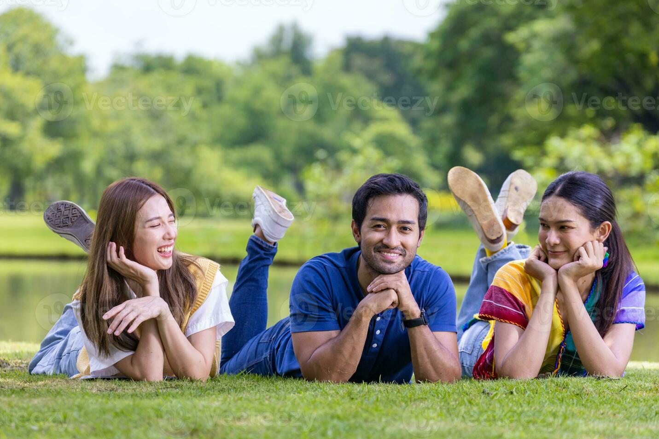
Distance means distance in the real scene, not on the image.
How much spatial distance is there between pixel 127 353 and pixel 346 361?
1.19m

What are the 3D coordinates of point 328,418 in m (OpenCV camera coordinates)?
(0.00, 0.79, 5.69)

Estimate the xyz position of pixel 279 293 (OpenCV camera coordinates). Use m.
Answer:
(-1.08, 1.60, 30.94)

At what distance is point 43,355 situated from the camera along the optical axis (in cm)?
923

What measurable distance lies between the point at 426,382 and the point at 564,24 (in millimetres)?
39427

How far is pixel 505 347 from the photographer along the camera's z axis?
7732mm

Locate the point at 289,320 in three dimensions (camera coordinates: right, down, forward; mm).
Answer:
(-226, 573, 8148)

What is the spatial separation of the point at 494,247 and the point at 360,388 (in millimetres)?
3515

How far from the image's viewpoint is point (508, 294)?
784 cm

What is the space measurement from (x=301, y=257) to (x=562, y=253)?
35.6 m

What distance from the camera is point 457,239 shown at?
181 feet

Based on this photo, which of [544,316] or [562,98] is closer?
[544,316]

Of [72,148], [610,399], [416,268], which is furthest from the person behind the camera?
[72,148]

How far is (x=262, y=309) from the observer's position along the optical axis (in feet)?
33.2

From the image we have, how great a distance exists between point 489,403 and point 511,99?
55638mm

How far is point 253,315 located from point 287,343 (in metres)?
1.52

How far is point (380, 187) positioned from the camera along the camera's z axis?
7.34 metres

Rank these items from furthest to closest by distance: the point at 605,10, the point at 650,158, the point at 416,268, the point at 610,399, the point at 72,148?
the point at 72,148
the point at 605,10
the point at 650,158
the point at 416,268
the point at 610,399

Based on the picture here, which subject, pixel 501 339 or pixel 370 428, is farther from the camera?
pixel 501 339

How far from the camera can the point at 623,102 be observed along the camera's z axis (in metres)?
47.7

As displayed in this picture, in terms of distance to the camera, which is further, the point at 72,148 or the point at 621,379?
the point at 72,148

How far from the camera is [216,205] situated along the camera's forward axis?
251ft

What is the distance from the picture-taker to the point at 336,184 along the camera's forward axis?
38.0m
